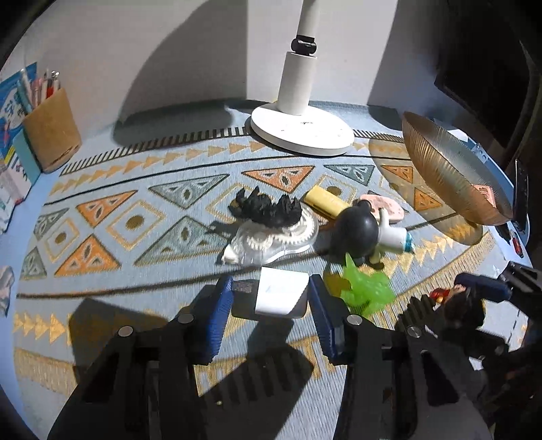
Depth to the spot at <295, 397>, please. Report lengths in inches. 3.7 in
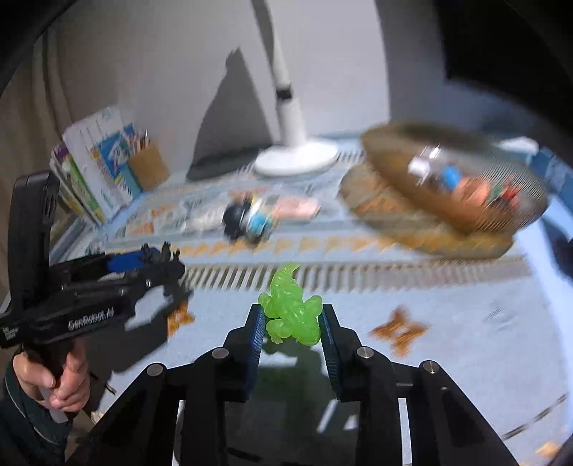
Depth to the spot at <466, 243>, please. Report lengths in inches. 7.0 in
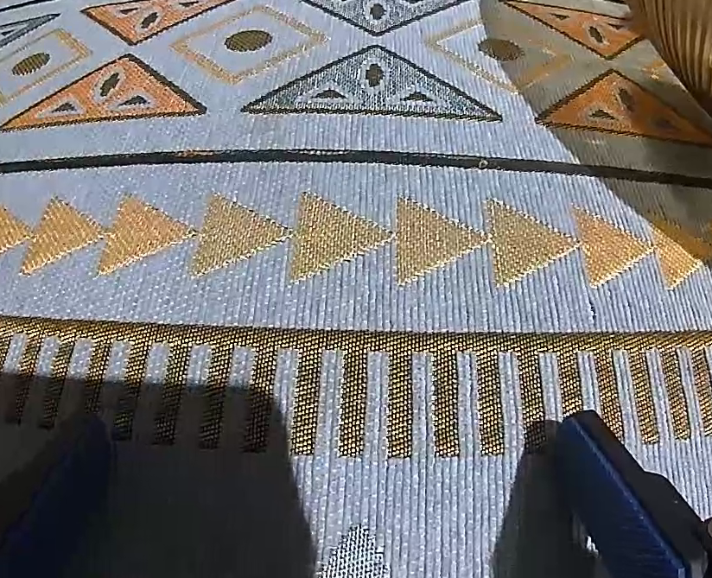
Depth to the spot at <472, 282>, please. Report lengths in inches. 5.3 in
